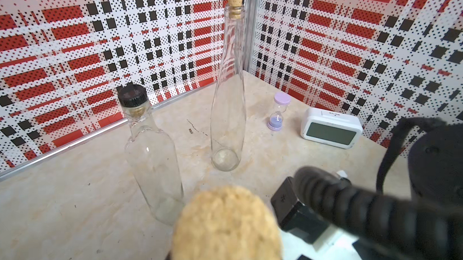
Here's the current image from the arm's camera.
please estimate depth for the black cap -> 205 millimeters
Which is closest to the camera between the bottle at pixel [150, 148] and the white clock? -> the bottle
Width of the white clock please. -> 83 millimeters
